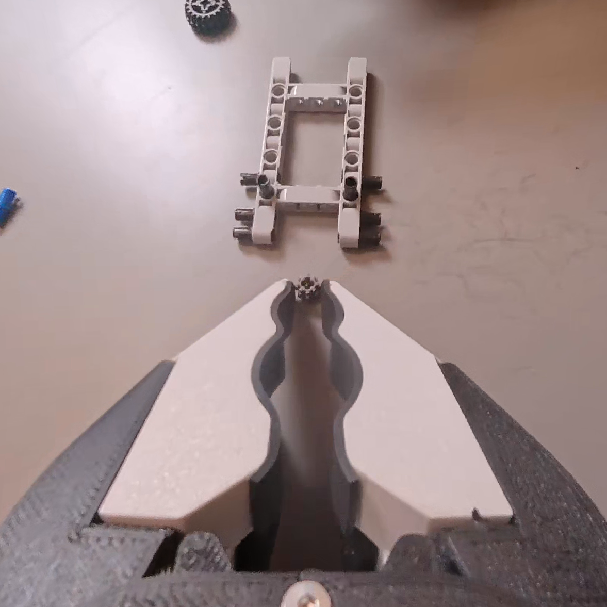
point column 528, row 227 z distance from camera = 6.2 inches
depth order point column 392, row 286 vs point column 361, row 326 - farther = point column 392, row 286
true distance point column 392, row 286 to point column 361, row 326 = 2.1 inches
